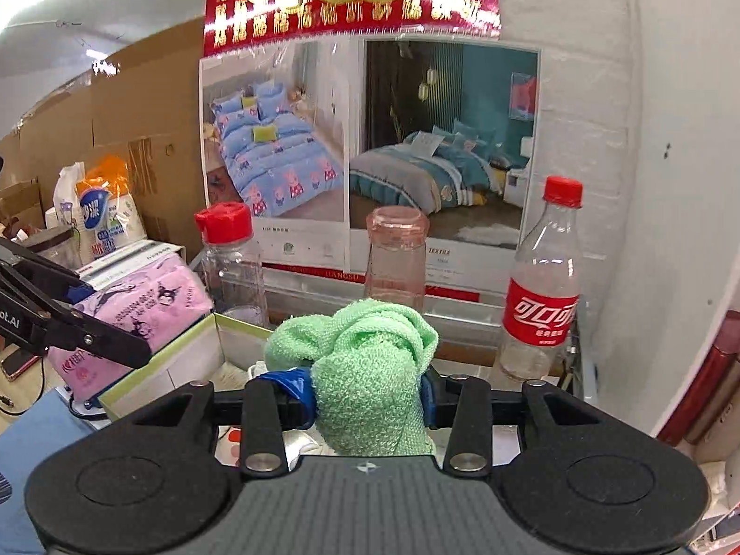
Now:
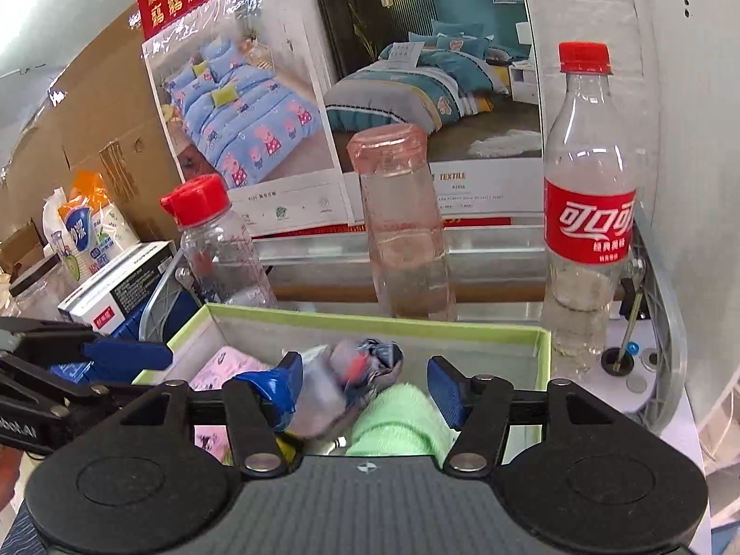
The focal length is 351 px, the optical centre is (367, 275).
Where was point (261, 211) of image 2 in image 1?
[271, 241]
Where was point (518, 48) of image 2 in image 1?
[518, 158]
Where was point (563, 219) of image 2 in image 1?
[517, 308]
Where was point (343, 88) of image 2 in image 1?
[367, 158]
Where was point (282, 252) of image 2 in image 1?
[285, 284]
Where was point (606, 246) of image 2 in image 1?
[546, 333]
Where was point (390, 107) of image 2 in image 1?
[402, 184]
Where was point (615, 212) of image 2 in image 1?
[557, 310]
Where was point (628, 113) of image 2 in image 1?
[598, 225]
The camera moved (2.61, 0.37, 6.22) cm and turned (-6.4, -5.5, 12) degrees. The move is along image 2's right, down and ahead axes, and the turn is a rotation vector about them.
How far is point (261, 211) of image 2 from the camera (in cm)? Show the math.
In image 1: (271, 241)
Lens distortion: small
Without the rotation = (271, 241) rotated by (6.4, 5.5, -12) degrees = (296, 220)
Disparity in x = 296 - 261 = 35 px
Pixels from centre = 296 - 367 = -71 px
Depth = (focal length * move right - pixels from centre * move ahead) / disparity = (351 * 2.61 - (-71) * 6.22) / 35 = (916.11 - (-441.62)) / 35 = 1357.73 / 35 = 38.8 cm
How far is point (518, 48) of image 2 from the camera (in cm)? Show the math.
In image 1: (518, 158)
Lens distortion: too large to triangulate
Depth by eye ~ 23.0 cm
